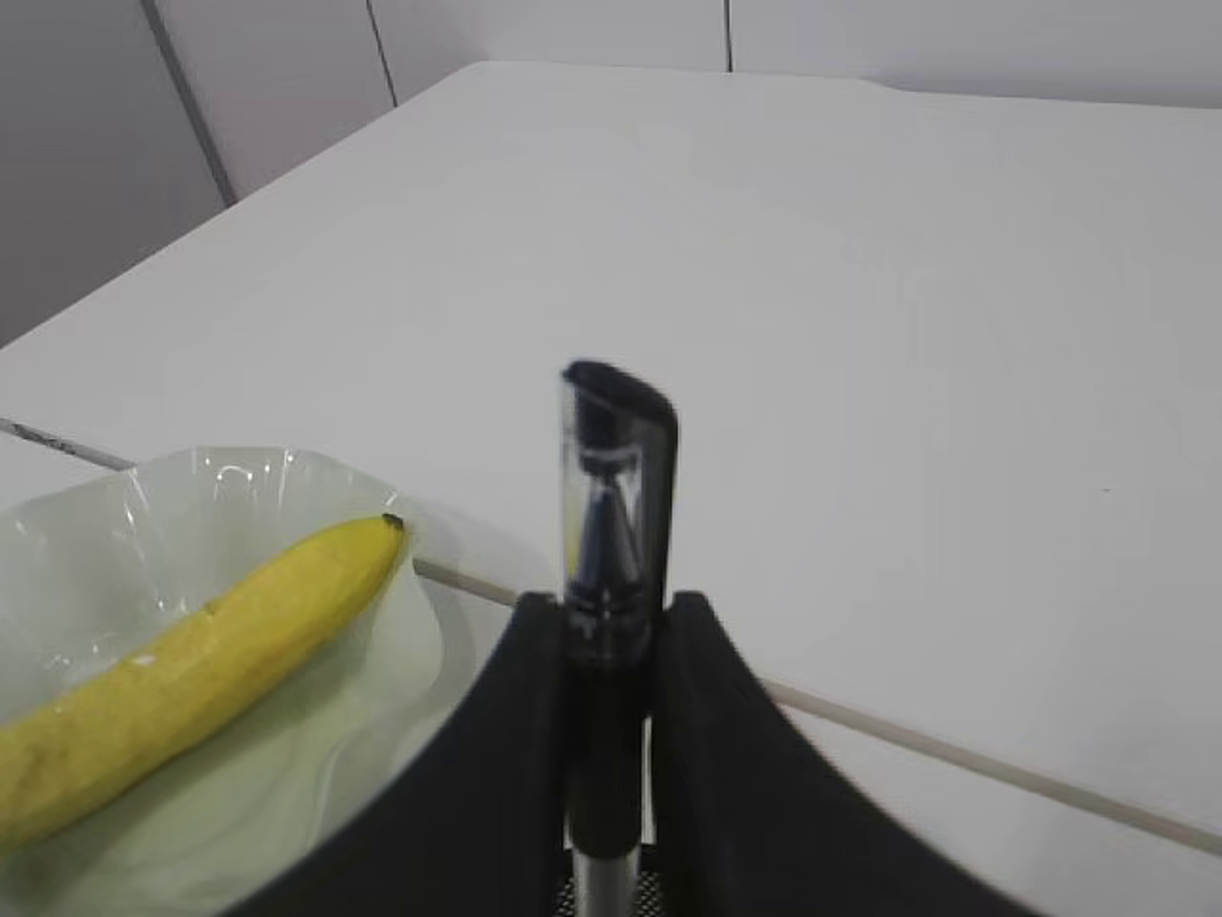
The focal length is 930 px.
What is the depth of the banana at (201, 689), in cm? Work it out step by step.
True size ~ 3.9 cm
Opposite edges: (165, 630), (223, 724)
Size in the image = sqrt((223 - 165)**2 + (724 - 630)**2) = 110 px
Depth = focal length * true size / size in the image = 930 * 3.9 / 110 = 33.0 cm
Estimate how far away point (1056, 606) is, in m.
0.346
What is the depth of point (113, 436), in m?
0.529
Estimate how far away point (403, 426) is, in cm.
49.4
